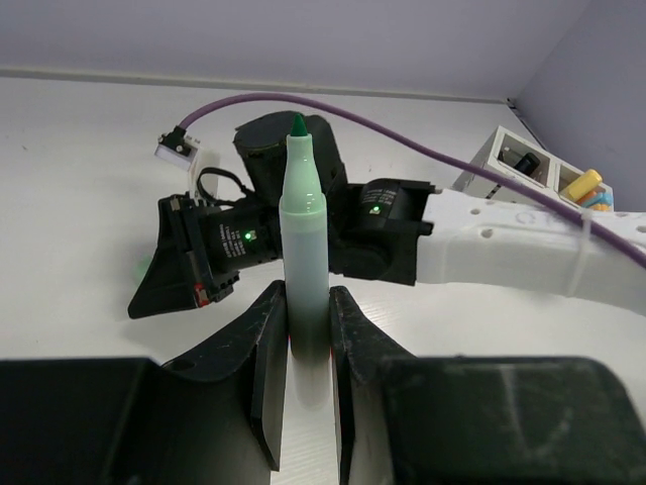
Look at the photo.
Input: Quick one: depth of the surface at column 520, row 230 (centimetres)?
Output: 27.7 centimetres.
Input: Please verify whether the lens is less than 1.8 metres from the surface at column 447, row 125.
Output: Yes.
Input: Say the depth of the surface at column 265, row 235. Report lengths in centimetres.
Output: 32.9 centimetres.
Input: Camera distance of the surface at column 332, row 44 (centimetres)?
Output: 68.7 centimetres.
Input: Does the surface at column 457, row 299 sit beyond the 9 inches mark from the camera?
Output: Yes.
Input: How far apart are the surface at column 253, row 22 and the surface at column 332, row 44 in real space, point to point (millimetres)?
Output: 146 millimetres.
